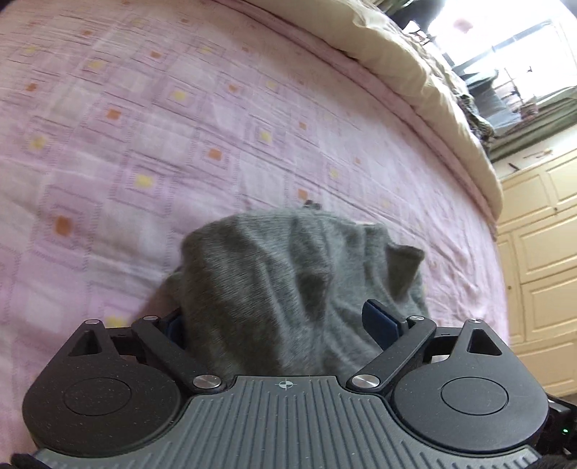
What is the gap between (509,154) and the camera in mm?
1988

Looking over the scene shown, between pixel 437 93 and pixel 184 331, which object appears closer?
pixel 184 331

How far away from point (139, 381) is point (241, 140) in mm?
191

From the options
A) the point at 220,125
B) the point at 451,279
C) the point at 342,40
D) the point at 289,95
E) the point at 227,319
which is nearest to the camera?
the point at 227,319

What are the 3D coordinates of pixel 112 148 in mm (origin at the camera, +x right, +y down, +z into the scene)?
(-111, -59, 138)

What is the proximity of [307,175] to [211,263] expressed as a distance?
160 mm

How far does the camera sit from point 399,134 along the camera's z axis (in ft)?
1.441

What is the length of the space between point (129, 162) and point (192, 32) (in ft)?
0.631

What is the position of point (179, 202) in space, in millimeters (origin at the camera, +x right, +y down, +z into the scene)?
(-66, -24, 158)

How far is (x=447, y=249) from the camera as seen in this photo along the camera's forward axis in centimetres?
40.2

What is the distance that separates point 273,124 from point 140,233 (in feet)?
0.531

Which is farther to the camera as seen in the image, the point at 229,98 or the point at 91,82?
the point at 229,98

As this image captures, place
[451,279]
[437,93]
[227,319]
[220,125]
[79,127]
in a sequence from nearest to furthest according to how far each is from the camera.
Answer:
[227,319] → [79,127] → [220,125] → [451,279] → [437,93]

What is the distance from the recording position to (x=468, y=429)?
3.8cm

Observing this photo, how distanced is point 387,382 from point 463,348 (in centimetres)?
3.0

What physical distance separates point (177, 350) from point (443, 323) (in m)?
0.372

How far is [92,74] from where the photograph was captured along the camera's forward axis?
137 mm

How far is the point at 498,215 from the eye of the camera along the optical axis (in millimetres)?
864

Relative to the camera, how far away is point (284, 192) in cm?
21.6

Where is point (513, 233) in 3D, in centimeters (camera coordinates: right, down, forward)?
(175.9, -5.6, 153.3)

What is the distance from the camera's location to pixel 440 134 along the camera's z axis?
535 mm

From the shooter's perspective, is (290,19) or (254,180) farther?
(290,19)

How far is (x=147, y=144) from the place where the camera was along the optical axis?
15.5 centimetres
